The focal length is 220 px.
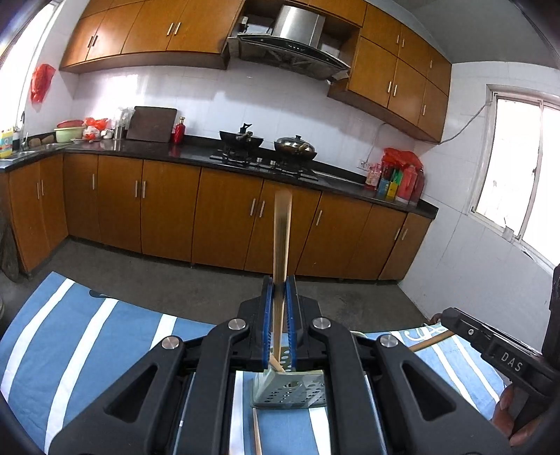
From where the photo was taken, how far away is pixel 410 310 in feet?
5.085

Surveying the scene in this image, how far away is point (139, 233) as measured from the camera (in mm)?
1232

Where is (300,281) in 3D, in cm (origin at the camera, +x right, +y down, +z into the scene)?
(16.4, 42.2, 163.0)

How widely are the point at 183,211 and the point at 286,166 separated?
0.753 metres

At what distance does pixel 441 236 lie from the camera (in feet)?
4.877

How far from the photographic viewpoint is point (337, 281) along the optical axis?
174.2cm

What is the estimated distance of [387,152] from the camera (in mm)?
1808

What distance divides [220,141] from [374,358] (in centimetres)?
176.7

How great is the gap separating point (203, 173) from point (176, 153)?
0.262m

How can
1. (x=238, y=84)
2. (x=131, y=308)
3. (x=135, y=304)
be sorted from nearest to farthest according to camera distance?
(x=131, y=308)
(x=135, y=304)
(x=238, y=84)

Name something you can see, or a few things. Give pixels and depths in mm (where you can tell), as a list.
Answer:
- wooden chopstick [282, 238]
- blue-and-white striped cloth [88, 343]
- perforated grey-green utensil holder [291, 390]: 207 mm

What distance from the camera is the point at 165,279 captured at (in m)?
1.232

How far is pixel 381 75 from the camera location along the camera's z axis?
1.221 metres

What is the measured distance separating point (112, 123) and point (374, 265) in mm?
2545

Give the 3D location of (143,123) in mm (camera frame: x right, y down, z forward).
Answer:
(-1101, -844, 1347)

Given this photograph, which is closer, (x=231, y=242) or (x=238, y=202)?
(x=238, y=202)

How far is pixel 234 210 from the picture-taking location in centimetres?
129.0
